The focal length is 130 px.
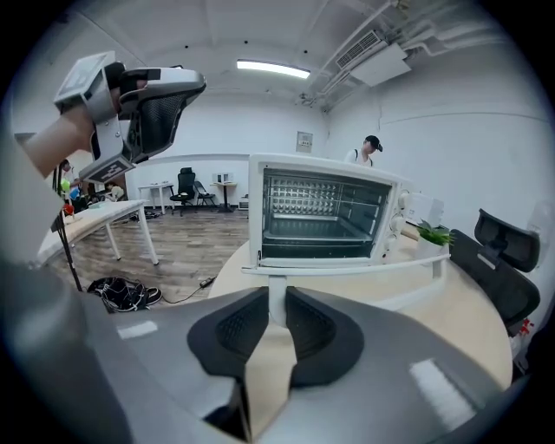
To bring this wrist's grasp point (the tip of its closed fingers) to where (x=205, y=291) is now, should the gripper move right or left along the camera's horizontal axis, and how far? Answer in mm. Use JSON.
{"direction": "left", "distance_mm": 659}

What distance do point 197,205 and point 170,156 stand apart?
159.6cm

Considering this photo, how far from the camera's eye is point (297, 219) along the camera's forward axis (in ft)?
1.686

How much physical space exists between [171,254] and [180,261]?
25.3 cm

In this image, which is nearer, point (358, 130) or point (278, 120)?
point (358, 130)

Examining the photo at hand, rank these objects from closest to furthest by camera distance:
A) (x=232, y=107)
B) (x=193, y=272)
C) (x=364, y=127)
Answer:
1. (x=193, y=272)
2. (x=364, y=127)
3. (x=232, y=107)

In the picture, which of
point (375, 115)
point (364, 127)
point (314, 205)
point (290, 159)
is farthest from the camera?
point (364, 127)

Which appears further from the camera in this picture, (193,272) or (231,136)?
(231,136)

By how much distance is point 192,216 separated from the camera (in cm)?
282.3

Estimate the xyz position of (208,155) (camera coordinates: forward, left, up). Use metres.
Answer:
(3.011, 1.822, 1.763)

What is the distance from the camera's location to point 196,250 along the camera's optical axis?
1613 millimetres

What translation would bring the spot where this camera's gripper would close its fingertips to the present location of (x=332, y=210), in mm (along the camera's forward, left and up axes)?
(436, -248, 105)

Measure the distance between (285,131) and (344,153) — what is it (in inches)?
65.56

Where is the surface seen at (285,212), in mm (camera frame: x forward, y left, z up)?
(537, -35, 42)

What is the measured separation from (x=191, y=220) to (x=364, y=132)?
410.6cm

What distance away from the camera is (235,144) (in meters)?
3.035

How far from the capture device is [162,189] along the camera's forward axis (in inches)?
116.34

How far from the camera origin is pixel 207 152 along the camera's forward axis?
2.958 metres

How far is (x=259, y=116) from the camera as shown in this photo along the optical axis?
112.00 inches

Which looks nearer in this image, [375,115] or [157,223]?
[375,115]

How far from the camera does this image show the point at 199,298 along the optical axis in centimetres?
94.8

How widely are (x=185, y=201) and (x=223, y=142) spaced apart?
1.867m

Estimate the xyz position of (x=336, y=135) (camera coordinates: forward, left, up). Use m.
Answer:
(2.926, -1.583, 2.300)

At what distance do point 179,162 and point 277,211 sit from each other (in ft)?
12.744

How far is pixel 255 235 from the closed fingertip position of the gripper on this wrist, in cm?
19.3

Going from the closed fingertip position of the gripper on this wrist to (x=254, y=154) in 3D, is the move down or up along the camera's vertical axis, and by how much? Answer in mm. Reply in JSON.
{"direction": "up", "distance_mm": 182}

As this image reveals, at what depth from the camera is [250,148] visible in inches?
124.36
